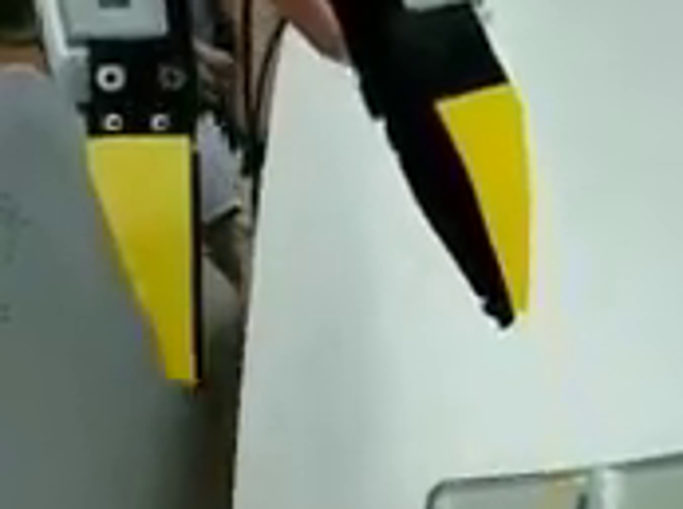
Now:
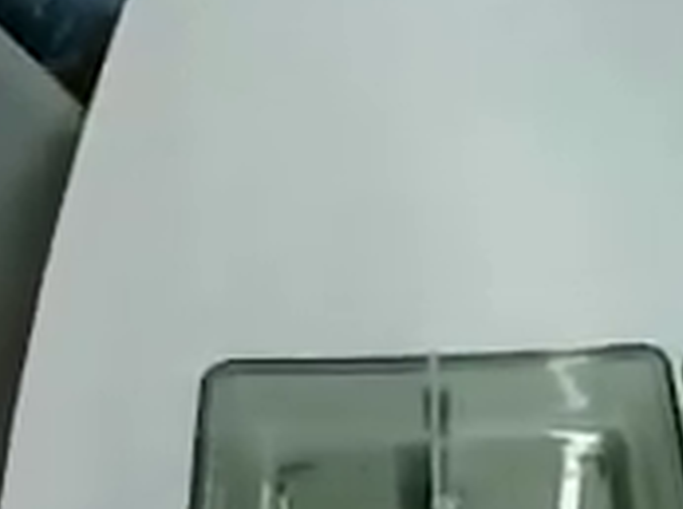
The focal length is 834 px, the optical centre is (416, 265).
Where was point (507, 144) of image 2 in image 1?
[597, 311]
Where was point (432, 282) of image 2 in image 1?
[556, 421]
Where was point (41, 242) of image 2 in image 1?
[217, 405]
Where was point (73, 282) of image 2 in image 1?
[261, 436]
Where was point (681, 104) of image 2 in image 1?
out of view
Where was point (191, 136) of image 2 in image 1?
[342, 316]
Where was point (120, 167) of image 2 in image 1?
[285, 343]
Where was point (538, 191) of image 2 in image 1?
[626, 346]
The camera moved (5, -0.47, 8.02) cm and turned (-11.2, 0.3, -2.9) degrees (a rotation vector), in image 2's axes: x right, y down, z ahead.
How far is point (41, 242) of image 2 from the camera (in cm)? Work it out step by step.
Same point in image 1: (217, 405)
Lens distortion: too large to triangulate
Depth by eye ≈ 30.1 cm
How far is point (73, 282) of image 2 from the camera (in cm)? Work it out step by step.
Same point in image 1: (261, 436)
Lens distortion: too large to triangulate
Depth by eye ≈ 27.3 cm
